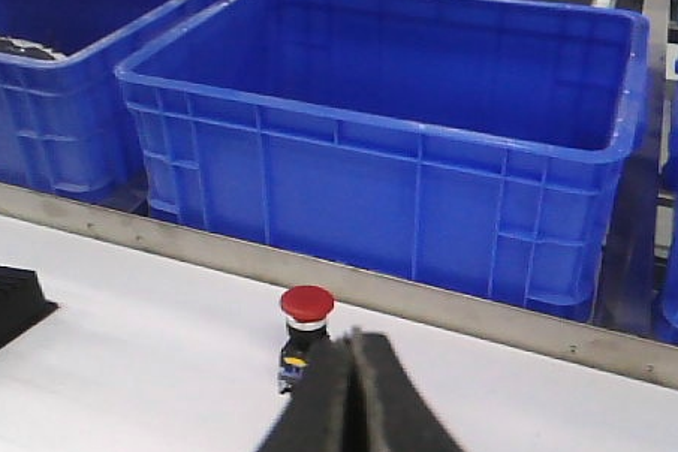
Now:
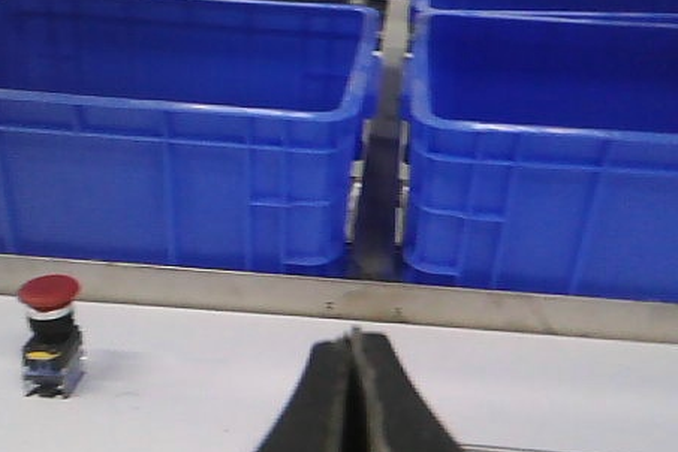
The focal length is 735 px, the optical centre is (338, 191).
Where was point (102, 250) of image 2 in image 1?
[346, 254]
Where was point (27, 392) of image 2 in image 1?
[281, 390]
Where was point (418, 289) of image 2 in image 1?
[676, 351]
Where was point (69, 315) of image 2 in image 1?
[323, 328]
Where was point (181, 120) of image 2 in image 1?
[441, 144]
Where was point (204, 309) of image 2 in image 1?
[437, 326]
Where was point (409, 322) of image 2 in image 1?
[662, 384]
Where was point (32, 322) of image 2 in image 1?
[290, 329]
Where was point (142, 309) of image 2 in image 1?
[378, 317]
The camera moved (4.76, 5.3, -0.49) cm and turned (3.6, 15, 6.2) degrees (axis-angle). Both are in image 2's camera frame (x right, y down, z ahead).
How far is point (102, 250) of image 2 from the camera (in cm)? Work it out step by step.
In image 1: (346, 254)
Lens distortion: small
Corrected for the turn = (346, 254) rotated by (-3.6, -15, -6.2) degrees = (159, 313)
Disparity in y = 313 - 250 = 63 px
Pixels from centre = 313 - 191 = 122 px
Depth = (focal length · move down - pixels from centre · move ahead) / disparity = (735 · 5.3 - 122 · (-0.49)) / 63 = (3895.5 - (-59.78)) / 63 = 3955.28 / 63 = 62.8 cm
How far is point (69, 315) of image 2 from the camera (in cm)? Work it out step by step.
In image 1: (323, 328)
Lens distortion: small
Corrected for the turn = (323, 328) rotated by (-3.6, -15, -6.2) degrees = (142, 395)
Disparity in y = 395 - 315 = 80 px
Pixels from centre = 395 - 191 = 204 px
Depth = (focal length · move down - pixels from centre · move ahead) / disparity = (735 · 5.3 - 204 · (-0.49)) / 80 = (3895.5 - (-99.96)) / 80 = 3995.46 / 80 = 49.9 cm
